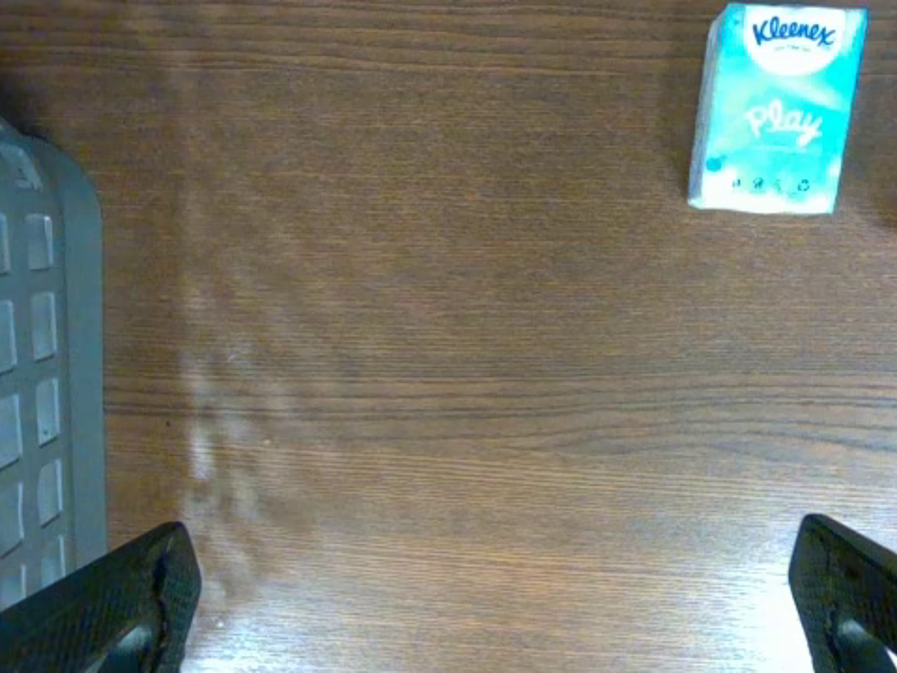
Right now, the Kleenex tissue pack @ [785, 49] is 22.2 cm from the gripper tips.
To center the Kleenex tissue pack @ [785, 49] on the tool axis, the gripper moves 10.8 cm right and 7.0 cm up.
